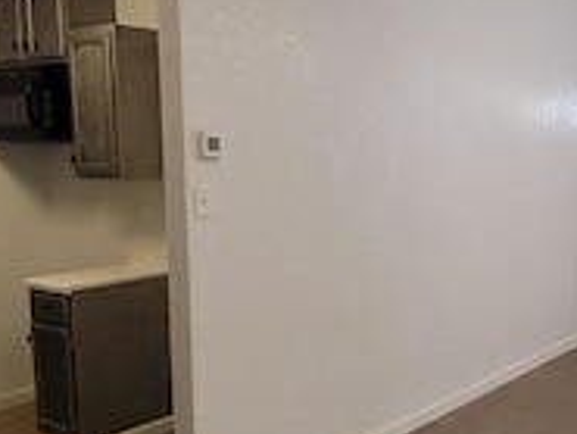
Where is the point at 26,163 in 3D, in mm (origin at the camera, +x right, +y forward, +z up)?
(-1441, 4843, 290)

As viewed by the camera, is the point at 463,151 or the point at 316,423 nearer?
the point at 316,423

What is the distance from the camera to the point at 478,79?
4.38 metres

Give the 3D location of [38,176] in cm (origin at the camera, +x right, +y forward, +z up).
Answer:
(-140, 492, 22)

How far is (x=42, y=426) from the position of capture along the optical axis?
4081 mm

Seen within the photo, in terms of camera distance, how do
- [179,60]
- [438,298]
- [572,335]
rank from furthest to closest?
1. [572,335]
2. [438,298]
3. [179,60]

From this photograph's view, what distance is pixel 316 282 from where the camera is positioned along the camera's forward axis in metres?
3.46

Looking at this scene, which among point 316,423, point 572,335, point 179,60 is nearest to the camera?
point 179,60

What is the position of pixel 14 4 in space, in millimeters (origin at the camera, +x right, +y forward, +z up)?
(-1369, 4436, 1075)

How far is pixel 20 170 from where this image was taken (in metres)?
4.81

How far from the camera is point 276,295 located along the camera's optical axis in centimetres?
330

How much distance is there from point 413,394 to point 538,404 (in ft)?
2.82

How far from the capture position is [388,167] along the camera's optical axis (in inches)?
148

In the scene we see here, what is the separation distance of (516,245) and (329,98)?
1963mm

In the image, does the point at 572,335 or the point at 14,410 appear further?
the point at 572,335

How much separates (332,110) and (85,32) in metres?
1.33

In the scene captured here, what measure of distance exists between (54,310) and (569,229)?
11.2ft

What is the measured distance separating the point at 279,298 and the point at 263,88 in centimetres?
82

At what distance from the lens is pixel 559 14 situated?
5.14 meters

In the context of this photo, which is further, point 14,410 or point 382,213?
point 14,410

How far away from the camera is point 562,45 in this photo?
17.1ft

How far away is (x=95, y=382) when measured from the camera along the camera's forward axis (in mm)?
3896

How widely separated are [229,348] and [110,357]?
3.35ft
